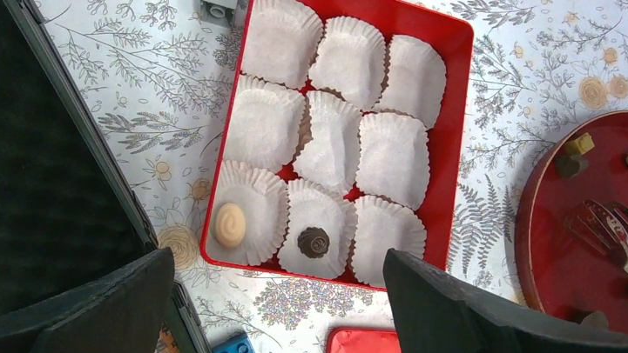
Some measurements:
1. How should the gripper move sideways to get away from the red box at pixel (456,129): to the left or to the right?
left
2. In this photo, with respect to the dark brown chocolate at pixel (314,241), does the red box at pixel (456,129) appear left or right?
right
3. Which direction, right or left, would a robot push the pale tan chocolate at pixel (229,222) to get it to the red box at pixel (456,129)?
right
